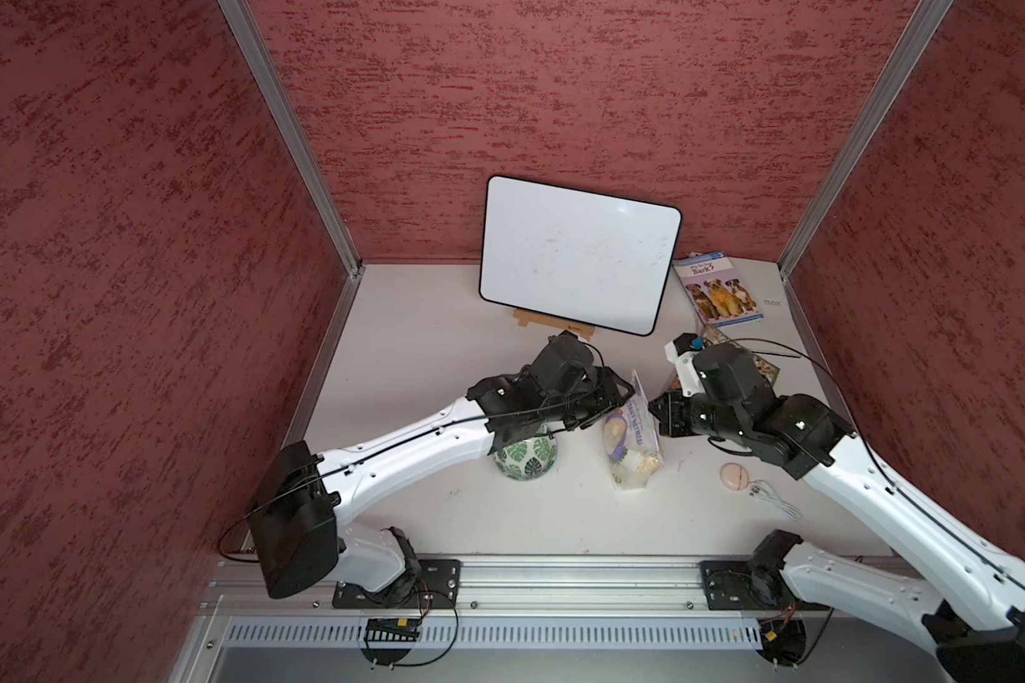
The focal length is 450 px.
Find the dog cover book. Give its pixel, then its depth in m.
(720, 298), 1.131 m
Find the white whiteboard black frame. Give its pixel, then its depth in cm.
(597, 263), 97.5 cm
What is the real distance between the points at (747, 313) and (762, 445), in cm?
65.9
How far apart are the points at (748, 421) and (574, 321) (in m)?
0.554
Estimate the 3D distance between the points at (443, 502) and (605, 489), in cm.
30.4
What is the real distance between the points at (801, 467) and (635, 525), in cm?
42.2
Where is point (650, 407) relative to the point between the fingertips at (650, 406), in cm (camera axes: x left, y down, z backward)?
0.2, -0.1, 0.7
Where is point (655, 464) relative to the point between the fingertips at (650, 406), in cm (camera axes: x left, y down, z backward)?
-1.8, 10.8, -3.7
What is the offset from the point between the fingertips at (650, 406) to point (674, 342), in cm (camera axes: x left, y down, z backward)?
-2.4, -11.0, 5.7
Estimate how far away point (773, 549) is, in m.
0.669
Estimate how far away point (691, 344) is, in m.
0.667
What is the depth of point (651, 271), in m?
0.960
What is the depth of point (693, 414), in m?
0.623
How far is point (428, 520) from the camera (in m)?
0.822
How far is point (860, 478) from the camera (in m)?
0.457
